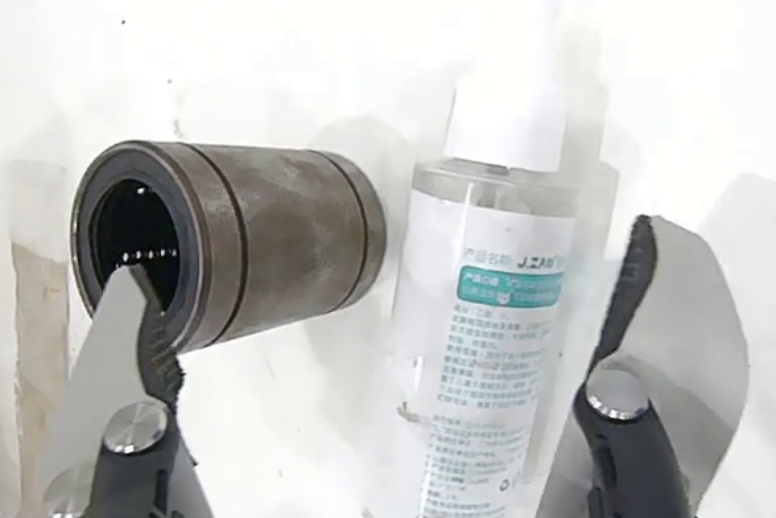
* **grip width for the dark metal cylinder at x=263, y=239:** 0.047 m
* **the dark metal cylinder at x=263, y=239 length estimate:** 0.080 m
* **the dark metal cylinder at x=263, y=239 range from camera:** 0.147 m
